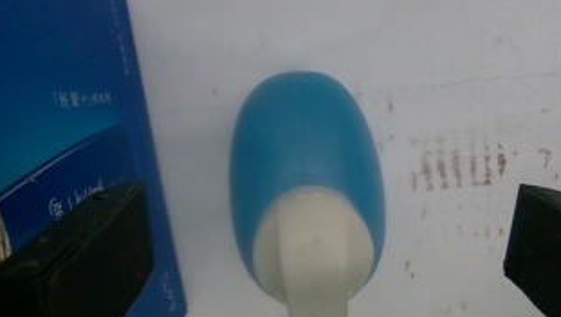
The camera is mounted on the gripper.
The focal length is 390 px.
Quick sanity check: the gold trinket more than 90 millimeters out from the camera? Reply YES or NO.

Not in this picture

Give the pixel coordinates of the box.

60,135

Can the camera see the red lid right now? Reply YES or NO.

NO

